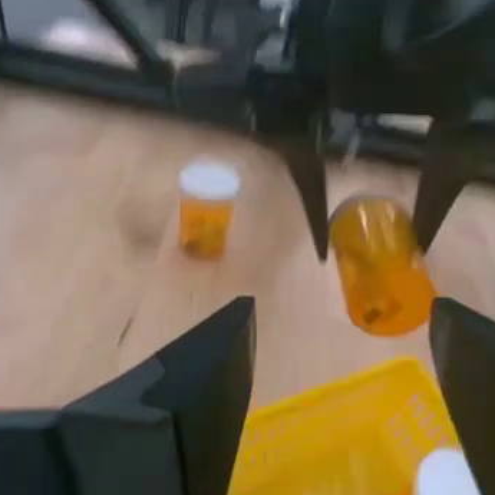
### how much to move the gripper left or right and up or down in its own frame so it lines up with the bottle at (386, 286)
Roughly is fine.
To center the bottle at (386, 286) on the tool axis, the gripper moves 3 cm right and 3 cm down.

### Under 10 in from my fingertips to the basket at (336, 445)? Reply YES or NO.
YES

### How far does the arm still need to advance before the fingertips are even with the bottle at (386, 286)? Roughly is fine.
Something like 9 cm.

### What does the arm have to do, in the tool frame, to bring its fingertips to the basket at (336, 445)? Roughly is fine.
Shift 1 cm right, 16 cm down and 13 cm forward.

